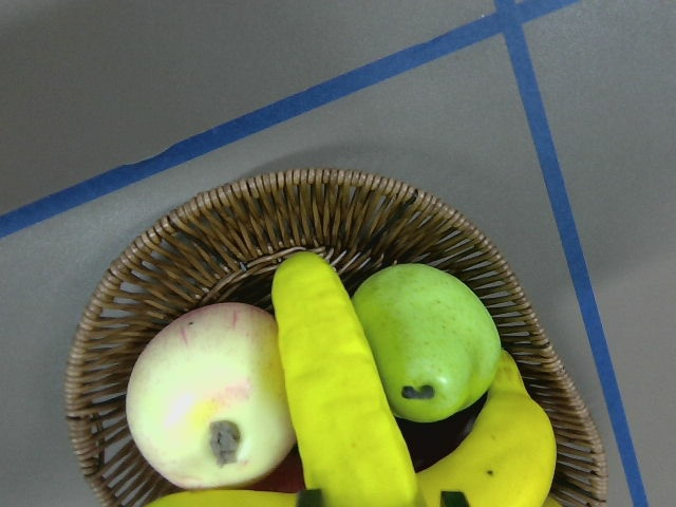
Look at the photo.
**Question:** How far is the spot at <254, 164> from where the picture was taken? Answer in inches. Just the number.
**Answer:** 9.8

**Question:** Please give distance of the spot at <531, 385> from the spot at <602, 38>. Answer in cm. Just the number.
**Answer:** 18.5

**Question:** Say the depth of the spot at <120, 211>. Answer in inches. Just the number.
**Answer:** 9.7

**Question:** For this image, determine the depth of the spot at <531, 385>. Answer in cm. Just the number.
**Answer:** 26.4

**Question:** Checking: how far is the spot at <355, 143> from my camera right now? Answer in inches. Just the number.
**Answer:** 9.9

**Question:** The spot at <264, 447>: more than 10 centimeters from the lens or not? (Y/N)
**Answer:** Y

